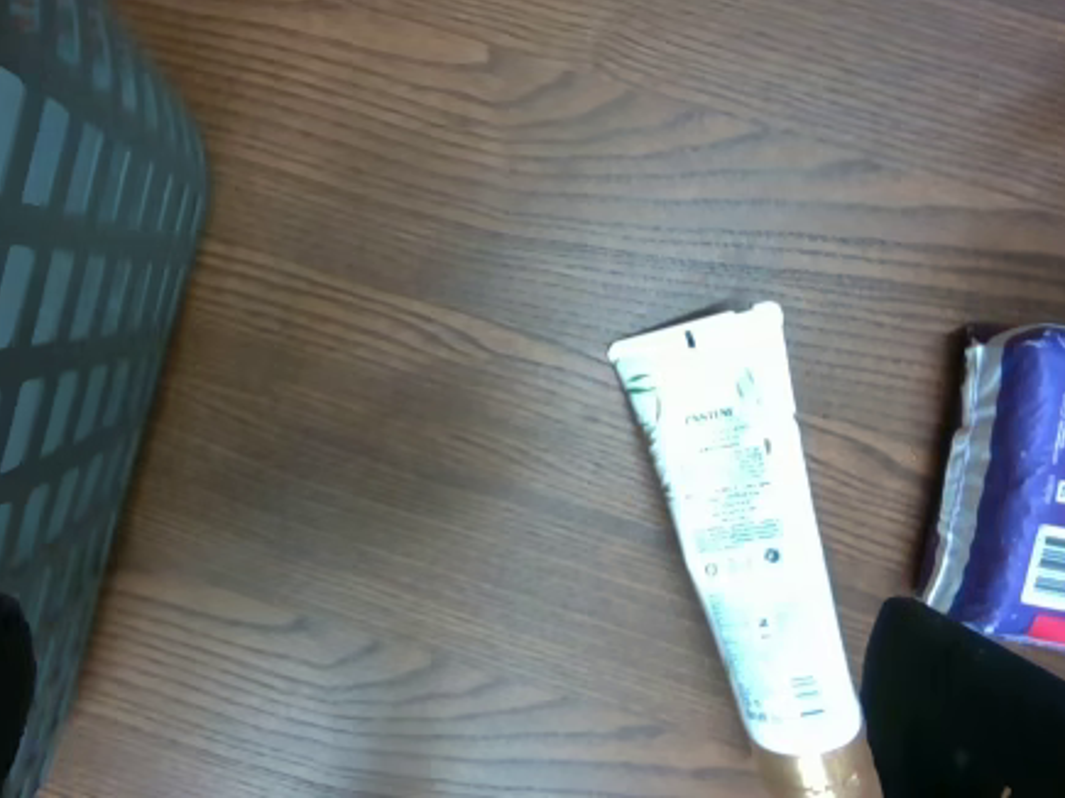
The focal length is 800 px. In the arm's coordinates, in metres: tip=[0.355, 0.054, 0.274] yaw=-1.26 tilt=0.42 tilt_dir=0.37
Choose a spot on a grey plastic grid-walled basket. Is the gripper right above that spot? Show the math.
Grey plastic grid-walled basket: at (8, 243)
Spot straight below the gripper: (448, 410)
Error right in the image ≈ -0.100 m
Error up in the image ≈ 0.056 m
Image right, in the arm's axes = (cos(yaw), sin(yaw)) = (cos(-1.26), sin(-1.26)) = (0.306, -0.952)
Image up, in the arm's axes = (-sin(yaw), cos(yaw)) = (0.952, 0.306)
Move = error right × image right + error up × image up = -0.100 × (0.306, -0.952) + 0.056 × (0.952, 0.306) = (0.023, 0.112) m
New position = tip + move = (0.355, 0.054) + (0.023, 0.112) = (0.378, 0.166) m
Length of the move = √(0.023² + 0.112²) = 0.114 m
Lined up (within 0.02 m)? 0.114 ≥ 0.02, so no
